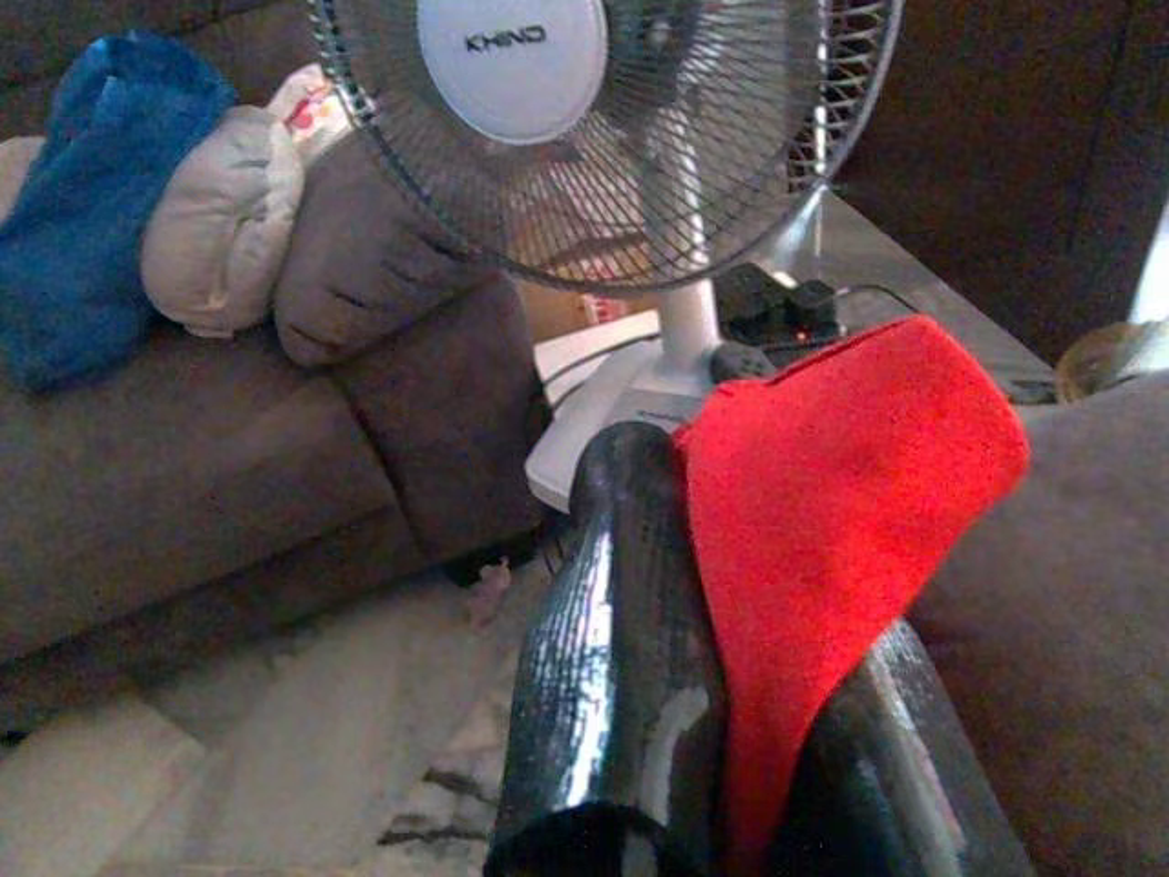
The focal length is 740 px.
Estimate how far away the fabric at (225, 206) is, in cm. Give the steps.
True size ≈ 26.8 cm
Opposite edges: (190, 331), (254, 108)
Size in the image = √((254 - 190)² + (331 - 108)²) = 232 px
Depth = focal length × true size / size in the image = 740 × 26.8 / 232 = 85.5 cm
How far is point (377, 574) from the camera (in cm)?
97.0
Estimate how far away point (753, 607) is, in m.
0.06
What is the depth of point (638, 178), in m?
0.44
